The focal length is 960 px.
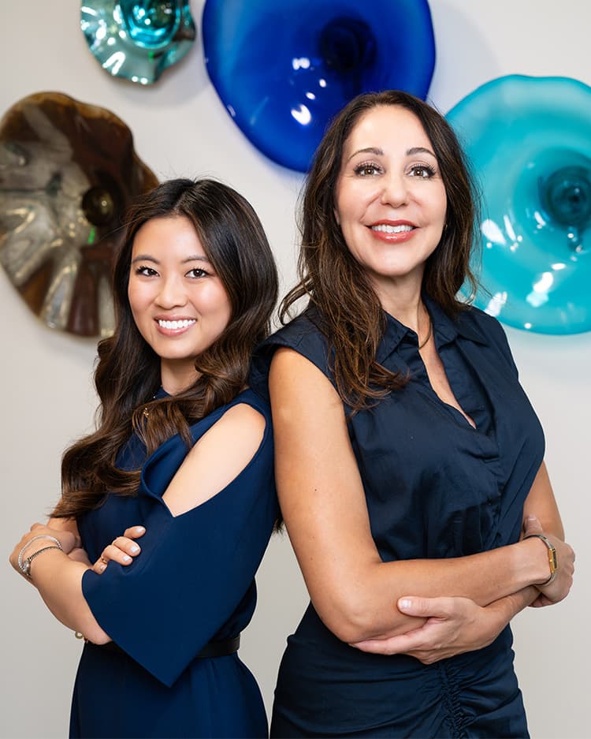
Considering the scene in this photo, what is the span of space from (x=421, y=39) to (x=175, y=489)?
1850 millimetres

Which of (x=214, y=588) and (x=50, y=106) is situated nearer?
(x=214, y=588)

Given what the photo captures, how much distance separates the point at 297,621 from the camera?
3221mm

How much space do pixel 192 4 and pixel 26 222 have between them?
928 millimetres

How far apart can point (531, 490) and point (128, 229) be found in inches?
38.9

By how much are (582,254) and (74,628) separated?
6.27ft

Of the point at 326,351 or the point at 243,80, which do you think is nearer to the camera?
the point at 326,351

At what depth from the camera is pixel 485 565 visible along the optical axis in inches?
66.0

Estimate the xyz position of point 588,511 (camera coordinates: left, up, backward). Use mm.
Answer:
(-900, -436, -2953)

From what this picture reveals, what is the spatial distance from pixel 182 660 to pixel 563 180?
6.25 ft

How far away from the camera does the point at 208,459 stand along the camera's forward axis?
65.6 inches

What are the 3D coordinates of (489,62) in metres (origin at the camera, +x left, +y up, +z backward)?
(-0.60, 0.94, -2.95)

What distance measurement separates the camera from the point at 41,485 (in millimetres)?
3475

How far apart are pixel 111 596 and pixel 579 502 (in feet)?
5.86

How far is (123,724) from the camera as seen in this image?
1721 mm

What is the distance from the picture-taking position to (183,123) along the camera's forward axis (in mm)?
3252

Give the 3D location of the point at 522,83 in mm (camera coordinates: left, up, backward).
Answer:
(-669, 843, -2838)

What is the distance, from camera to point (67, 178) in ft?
10.8

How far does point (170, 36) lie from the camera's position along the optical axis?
3152 millimetres

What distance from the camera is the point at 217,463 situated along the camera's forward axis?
5.45 ft

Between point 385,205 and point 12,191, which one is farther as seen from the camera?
point 12,191
